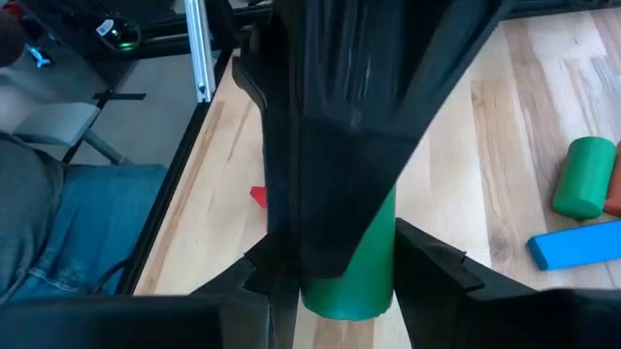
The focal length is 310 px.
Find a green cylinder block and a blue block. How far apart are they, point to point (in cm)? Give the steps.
Green cylinder block: pixel (589, 160), depth: about 24.0 cm
Blue block: pixel (583, 245), depth: about 22.4 cm
Offset in the image plane: about 6.5 cm
Depth offset = 24.0 - 22.4 = 1.6 cm
Straight-line distance = sqrt(offset in the image plane^2 + depth offset^2) = sqrt(6.5^2 + 1.6^2) = 6.7 cm
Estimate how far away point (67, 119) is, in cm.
66.6
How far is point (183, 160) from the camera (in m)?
0.382
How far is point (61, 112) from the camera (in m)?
0.686
